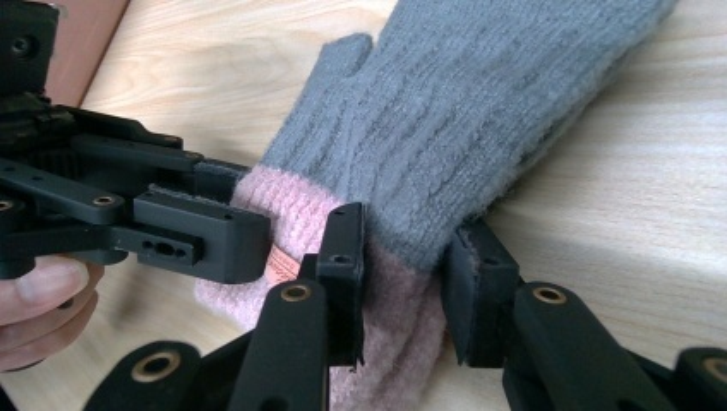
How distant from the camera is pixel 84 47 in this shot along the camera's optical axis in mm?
341

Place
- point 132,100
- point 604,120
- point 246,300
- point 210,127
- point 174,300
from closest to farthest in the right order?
point 604,120 → point 246,300 → point 174,300 → point 210,127 → point 132,100

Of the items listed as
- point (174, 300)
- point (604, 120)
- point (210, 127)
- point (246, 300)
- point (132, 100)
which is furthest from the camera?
point (132, 100)

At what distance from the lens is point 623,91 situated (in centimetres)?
10.6

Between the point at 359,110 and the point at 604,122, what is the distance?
74 millimetres

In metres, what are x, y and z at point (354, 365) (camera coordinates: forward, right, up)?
(0.076, -0.002, -0.033)

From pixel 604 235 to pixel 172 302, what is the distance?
7.39 inches

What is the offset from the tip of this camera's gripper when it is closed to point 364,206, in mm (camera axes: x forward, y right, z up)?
(2, -8, 6)

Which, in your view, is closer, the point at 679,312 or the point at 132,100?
the point at 679,312

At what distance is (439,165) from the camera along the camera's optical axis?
0.346 ft

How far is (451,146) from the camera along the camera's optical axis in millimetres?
106

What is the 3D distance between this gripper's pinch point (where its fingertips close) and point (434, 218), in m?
0.015

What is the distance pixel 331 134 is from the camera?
0.129 m

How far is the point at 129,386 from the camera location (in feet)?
0.157

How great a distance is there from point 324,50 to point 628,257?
0.125 m

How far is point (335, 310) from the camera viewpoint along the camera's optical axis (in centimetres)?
7.2

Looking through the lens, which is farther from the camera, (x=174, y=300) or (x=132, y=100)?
(x=132, y=100)

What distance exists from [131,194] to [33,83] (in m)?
0.056

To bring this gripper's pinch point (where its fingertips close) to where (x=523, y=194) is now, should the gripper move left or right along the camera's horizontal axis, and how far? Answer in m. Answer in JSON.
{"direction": "right", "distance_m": 0.040}

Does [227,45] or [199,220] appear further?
[227,45]

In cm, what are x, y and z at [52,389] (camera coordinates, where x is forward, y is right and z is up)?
(22.5, -18.8, -11.2)

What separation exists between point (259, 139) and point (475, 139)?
4.78 inches

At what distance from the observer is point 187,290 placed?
0.183 metres

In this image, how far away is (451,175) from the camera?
10.3 cm

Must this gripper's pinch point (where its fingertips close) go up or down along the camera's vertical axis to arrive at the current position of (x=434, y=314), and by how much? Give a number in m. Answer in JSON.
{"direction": "down", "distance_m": 0.025}

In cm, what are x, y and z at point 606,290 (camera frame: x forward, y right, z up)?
(9.4, 6.2, -2.2)

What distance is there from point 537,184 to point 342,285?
0.073 meters
